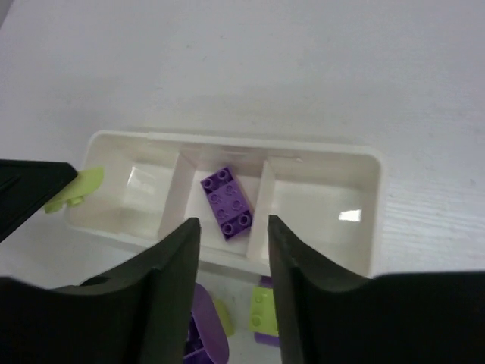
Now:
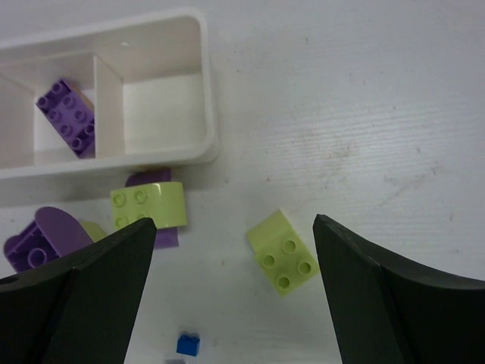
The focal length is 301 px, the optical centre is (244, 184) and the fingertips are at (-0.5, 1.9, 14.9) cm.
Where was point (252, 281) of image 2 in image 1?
out of view
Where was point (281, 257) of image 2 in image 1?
out of view
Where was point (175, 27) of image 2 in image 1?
[353, 159]
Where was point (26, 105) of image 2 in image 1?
[189, 177]
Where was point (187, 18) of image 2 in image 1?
[369, 157]
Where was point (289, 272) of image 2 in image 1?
out of view
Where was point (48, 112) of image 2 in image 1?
[210, 193]
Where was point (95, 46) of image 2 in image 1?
[270, 154]
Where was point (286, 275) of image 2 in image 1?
out of view
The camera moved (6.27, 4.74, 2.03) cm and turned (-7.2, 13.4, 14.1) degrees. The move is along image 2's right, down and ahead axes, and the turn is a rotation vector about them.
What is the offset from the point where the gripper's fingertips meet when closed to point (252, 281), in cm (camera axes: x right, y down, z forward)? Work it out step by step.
In image 1: out of view, so can't triangulate
Depth ~ 22.8 cm
Right of the camera = (x - centre x) * depth / focal length = (252 - 244) * 22.8 / 301 = 0.6 cm
Down from the camera = (y - centre y) * depth / focal length = (281 - 184) * 22.8 / 301 = 7.3 cm
From the fingertips = (right, down, depth) - fingertips = (0.6, 7.3, 22.8) - (-0.5, 1.9, 14.9) = (1.1, 5.4, 7.9) cm
Between the fingers? no
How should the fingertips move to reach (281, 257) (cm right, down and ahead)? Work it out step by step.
In image 1: out of view, so can't triangulate
Depth ~ 18.8 cm
Right of the camera = (x - centre x) * depth / focal length = (281 - 244) * 18.8 / 301 = 2.3 cm
Down from the camera = (y - centre y) * depth / focal length = (257 - 184) * 18.8 / 301 = 4.6 cm
From the fingertips = (right, down, depth) - fingertips = (2.3, 4.6, 18.8) - (-0.5, 1.9, 14.9) = (2.8, 2.7, 3.9) cm
Between the fingers? no
